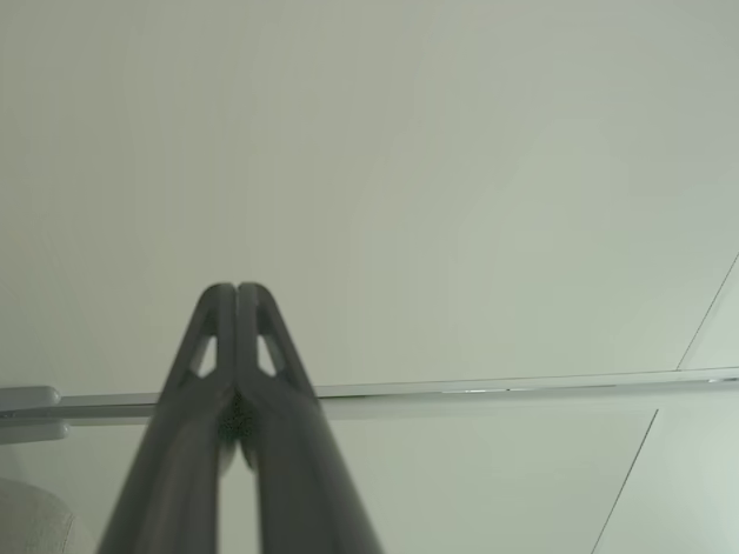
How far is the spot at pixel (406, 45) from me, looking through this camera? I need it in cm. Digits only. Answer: 65.0
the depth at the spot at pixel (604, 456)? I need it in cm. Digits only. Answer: 112.2
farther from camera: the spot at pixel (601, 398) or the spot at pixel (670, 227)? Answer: spot at pixel (601, 398)
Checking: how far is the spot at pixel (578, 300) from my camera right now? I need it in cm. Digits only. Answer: 91.8
